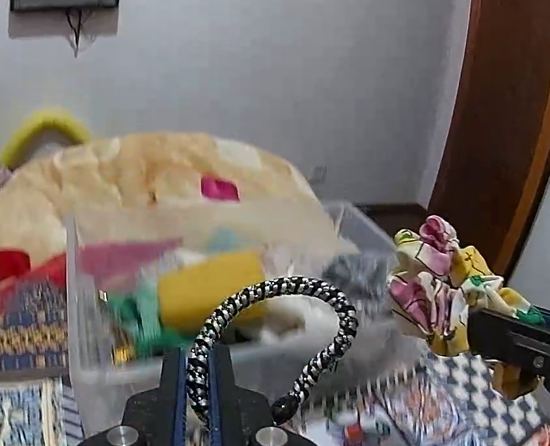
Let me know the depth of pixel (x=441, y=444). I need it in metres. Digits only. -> 0.24
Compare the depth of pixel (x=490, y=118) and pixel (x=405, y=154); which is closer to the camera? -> pixel (x=490, y=118)
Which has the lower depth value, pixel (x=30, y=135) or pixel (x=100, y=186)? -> pixel (x=100, y=186)
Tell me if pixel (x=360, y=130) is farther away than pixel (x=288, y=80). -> Yes.
